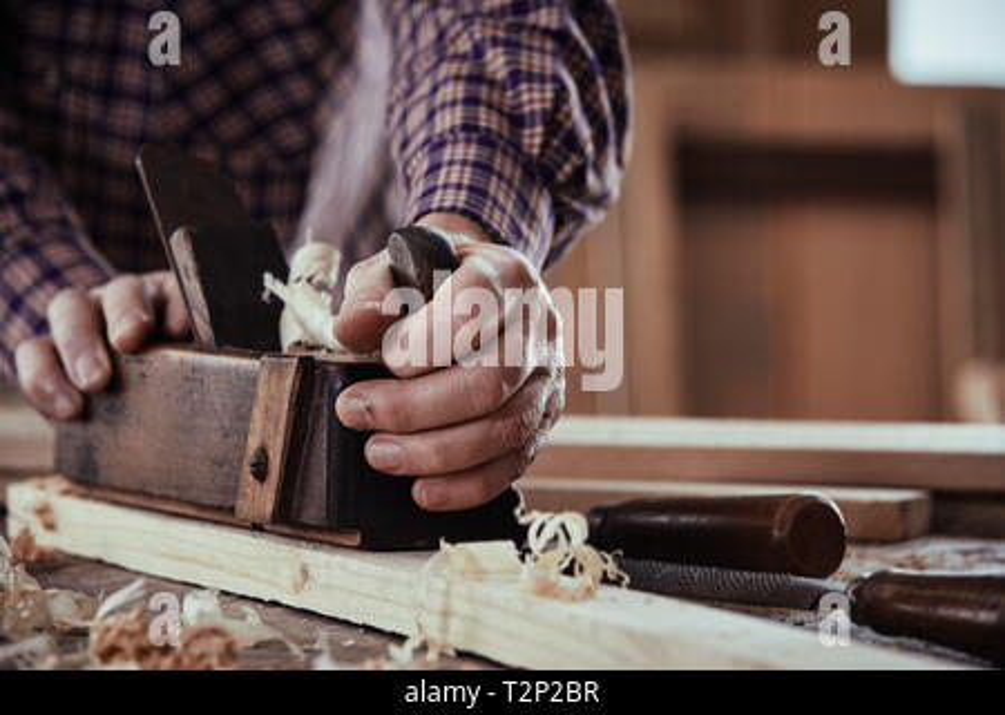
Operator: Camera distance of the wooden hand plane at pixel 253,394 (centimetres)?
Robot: Roughly 64.0 cm.
